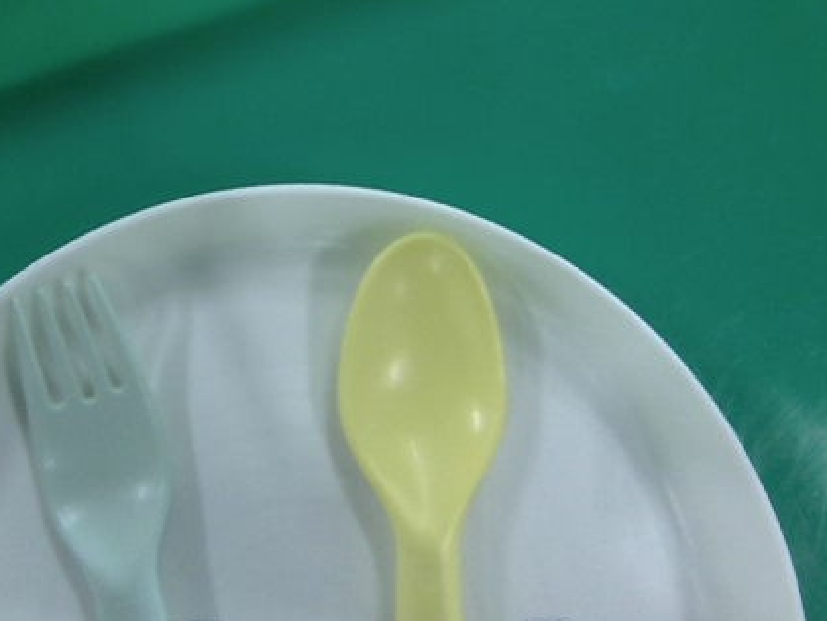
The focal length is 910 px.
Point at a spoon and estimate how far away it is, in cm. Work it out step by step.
Position in the image: (423, 358)
Edge pixels: (346, 438), (499, 438)
Span in the image = 499 - 346 = 153 px
Real span ≈ 3.0 cm
Depth = focal length * real span / span in the image = 910 * 3.0 / 153 = 17.8 cm
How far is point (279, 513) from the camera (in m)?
0.186
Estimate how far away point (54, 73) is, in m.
0.198
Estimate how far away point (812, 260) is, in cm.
19.6
